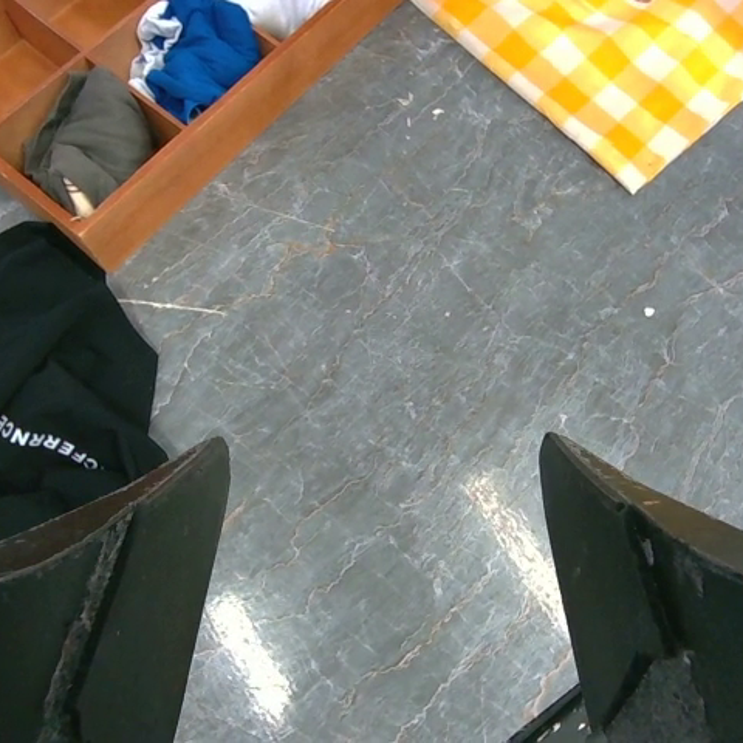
Prompt: Along the horizontal axis of the image, is the grey-green cloth at (90, 132) left or right of the blue cloth at (205, 47)?
Response: Left.

Prompt: Do you think the grey-green cloth at (90, 132) is narrow enough for the gripper fingers if they open to 5 in? Write 1 for yes and 0 for no.
Response: 1

